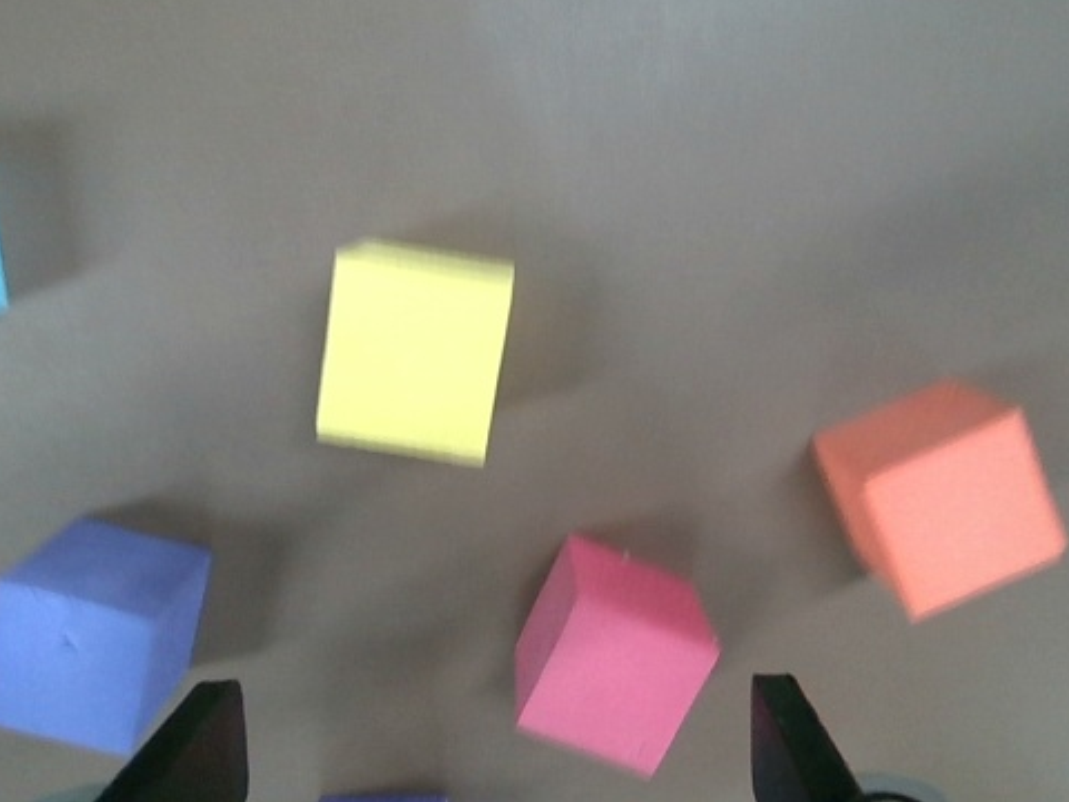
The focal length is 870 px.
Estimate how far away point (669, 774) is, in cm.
40.5
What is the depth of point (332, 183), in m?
0.335
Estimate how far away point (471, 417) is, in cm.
29.8
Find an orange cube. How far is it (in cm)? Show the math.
Location: (938, 497)
Opposite edges: (902, 399), (984, 591)
Size in pixels = √((984 − 902)² + (591 − 399)²) = 209 px
Real size ≈ 8.1 cm
Distance from the camera = focal length × real size ÷ size in pixels = 870 × 8.1 ÷ 209 = 33.7 cm
